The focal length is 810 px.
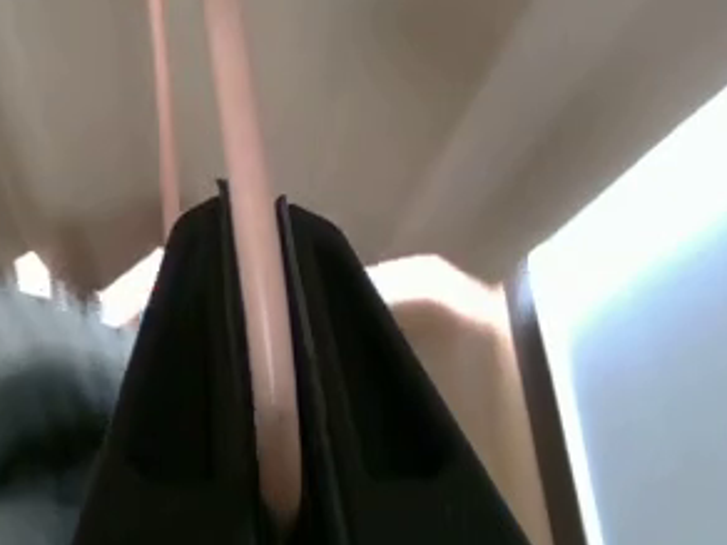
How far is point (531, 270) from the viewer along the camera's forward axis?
3.670 feet

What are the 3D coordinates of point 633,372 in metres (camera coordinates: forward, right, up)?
(0.975, 0.290, -0.110)

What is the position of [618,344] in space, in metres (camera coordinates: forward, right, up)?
(0.992, 0.279, -0.081)

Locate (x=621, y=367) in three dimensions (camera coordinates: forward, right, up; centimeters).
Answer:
(99.1, 28.2, -10.7)

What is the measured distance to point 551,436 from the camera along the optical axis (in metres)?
1.091

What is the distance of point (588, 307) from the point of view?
102.8 cm

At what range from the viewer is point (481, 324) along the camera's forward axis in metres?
1.157

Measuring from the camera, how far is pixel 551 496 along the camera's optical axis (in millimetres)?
1082

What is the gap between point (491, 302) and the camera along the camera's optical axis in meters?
1.164

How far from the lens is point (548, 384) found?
110.6 cm

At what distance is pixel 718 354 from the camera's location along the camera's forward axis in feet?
2.828

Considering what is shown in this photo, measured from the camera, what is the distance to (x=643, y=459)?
0.973 metres
